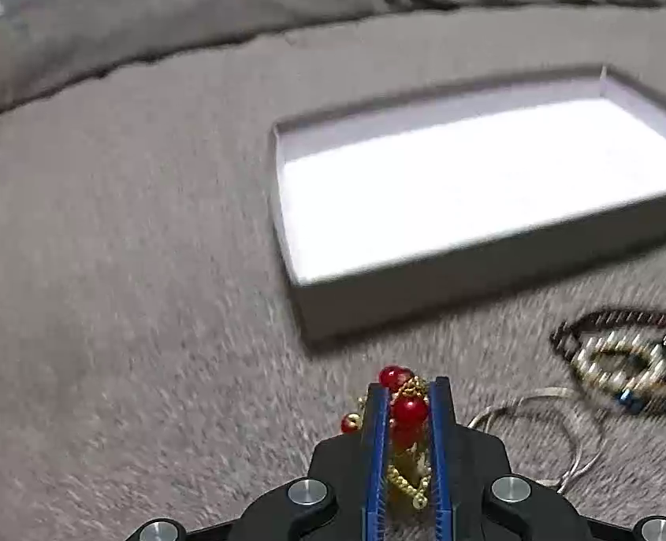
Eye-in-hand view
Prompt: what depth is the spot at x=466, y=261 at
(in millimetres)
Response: 207 millimeters

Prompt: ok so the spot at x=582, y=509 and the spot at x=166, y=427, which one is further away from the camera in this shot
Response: the spot at x=166, y=427

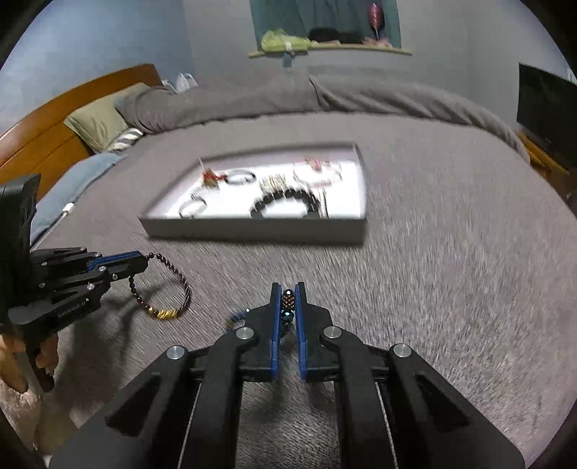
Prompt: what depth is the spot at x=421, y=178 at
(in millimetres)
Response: 282 millimeters

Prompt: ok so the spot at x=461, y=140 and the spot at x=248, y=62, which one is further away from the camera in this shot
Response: the spot at x=248, y=62

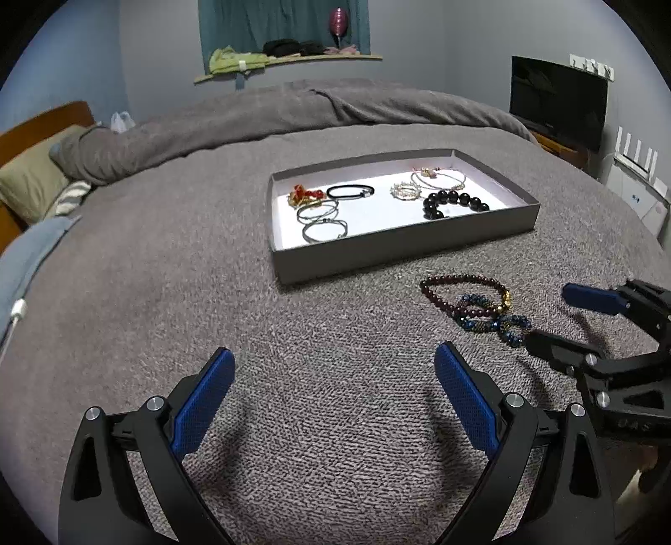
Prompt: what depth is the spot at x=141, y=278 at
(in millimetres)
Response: 237 millimeters

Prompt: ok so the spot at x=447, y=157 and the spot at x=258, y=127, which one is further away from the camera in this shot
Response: the spot at x=258, y=127

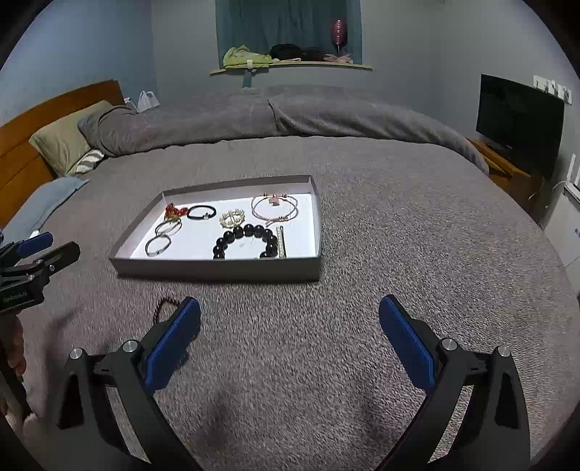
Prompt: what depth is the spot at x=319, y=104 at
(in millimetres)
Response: 666 millimeters

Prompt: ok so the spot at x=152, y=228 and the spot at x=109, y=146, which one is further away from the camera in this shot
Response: the spot at x=109, y=146

